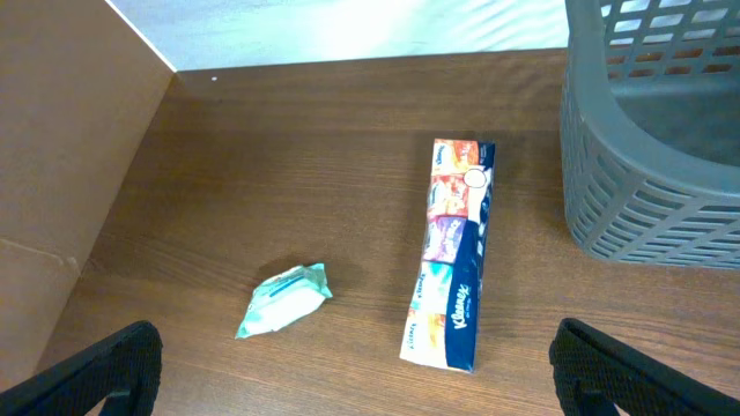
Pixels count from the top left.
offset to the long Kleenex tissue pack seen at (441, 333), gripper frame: right 2.8 inches, down 8.2 inches and forward 8.5 inches
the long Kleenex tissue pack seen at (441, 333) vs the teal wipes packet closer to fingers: the long Kleenex tissue pack
